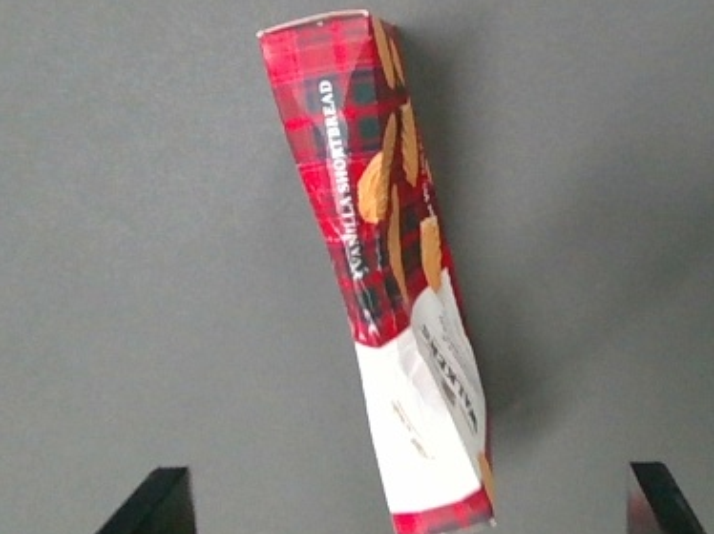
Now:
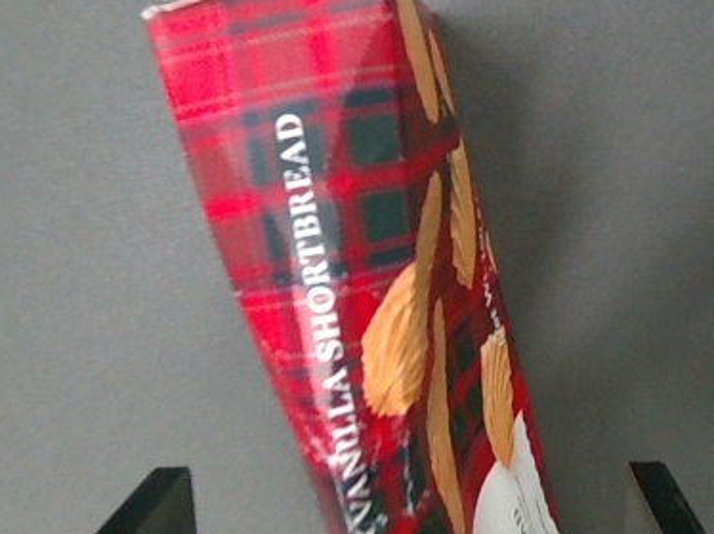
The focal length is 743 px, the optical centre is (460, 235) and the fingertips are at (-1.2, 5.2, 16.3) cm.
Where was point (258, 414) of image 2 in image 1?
[285, 273]
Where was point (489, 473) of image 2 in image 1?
[424, 291]
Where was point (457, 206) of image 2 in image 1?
[406, 136]
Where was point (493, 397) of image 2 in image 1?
[428, 252]
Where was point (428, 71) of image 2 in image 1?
[390, 62]
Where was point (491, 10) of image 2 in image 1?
[428, 23]
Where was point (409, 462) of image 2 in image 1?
[379, 247]
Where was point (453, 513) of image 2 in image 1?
[401, 285]
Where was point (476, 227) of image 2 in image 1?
[418, 153]
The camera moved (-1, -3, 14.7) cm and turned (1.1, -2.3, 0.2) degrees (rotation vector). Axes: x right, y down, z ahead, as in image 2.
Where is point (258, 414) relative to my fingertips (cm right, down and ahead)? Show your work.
Match in image 1: (285, 273)
Lens distortion: small
Corrected for the turn = (285, 273) rotated by (-1.1, 2.3, -0.2) degrees = (316, 287)
Disparity in y = 287 - 414 = -127 px
Pixels from centre = 287 - 235 = 52 px
Depth = (focal length * move down - pixels from centre * move ahead) / disparity = (743 * (-3) - 52 * 14.7) / (-127) = (-2229 - 764.4) / (-127) = -2993.4 / (-127) = 23.6 cm
Right of the camera = (x - centre x) * depth / focal length = (258 - 460) * 23.6 / 743 = -6.4 cm
Down from the camera = (y - centre y) * depth / focal length = (414 - 235) * 23.6 / 743 = 5.7 cm
From the fingertips = (right, down, depth) - fingertips = (-6.4, 5.7, 23.6) - (-1.2, 5.2, 16.3) = (-5.2, 0.5, 7.3) cm
Would the fingertips close on that exact spot? no
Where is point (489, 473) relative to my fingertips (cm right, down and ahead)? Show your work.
Match in image 1: (424, 291)
Lens distortion: small
Corrected for the turn = (424, 291) rotated by (-1.1, 2.3, -0.2) degrees = (454, 305)
Disparity in y = 305 - 473 = -168 px
Pixels from centre = 305 - 235 = 70 px
Depth = (focal length * move down - pixels from centre * move ahead) / disparity = (743 * (-3) - 70 * 14.7) / (-168) = (-2229 - 1029) / (-168) = -3258 / (-168) = 19.4 cm
Right of the camera = (x - centre x) * depth / focal length = (489 - 460) * 19.4 / 743 = 0.8 cm
Down from the camera = (y - centre y) * depth / focal length = (473 - 235) * 19.4 / 743 = 6.2 cm
From the fingertips = (right, down, depth) - fingertips = (0.8, 6.2, 19.4) - (-1.2, 5.2, 16.3) = (2.0, 1.0, 3.1) cm
Would the fingertips close on that exact spot? no
